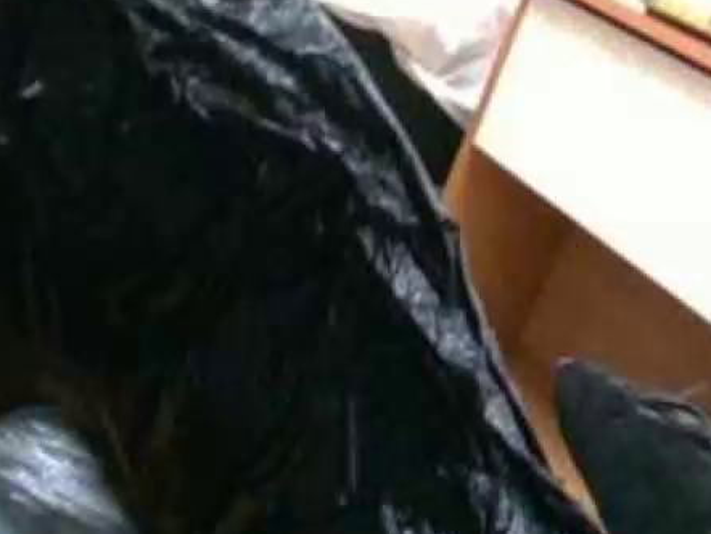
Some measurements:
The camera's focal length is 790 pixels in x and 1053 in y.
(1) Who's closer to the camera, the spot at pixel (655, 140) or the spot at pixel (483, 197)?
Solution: spot at pixel (655, 140)
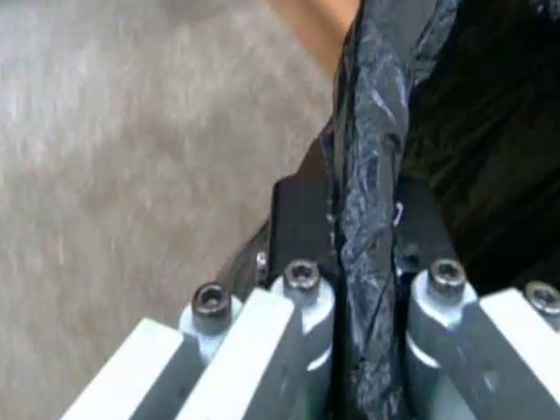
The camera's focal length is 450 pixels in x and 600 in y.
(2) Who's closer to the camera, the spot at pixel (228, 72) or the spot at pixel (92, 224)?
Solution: spot at pixel (92, 224)
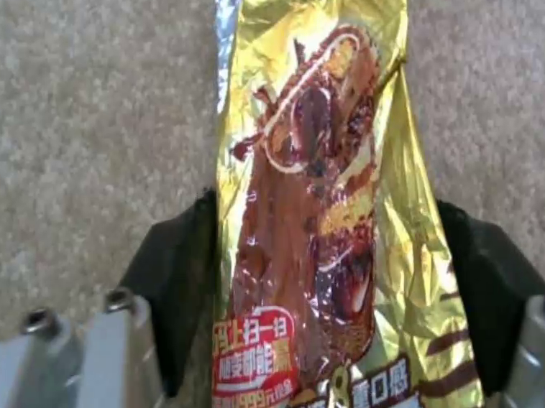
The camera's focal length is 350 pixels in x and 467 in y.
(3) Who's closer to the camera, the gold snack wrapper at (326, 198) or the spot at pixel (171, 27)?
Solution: gold snack wrapper at (326, 198)
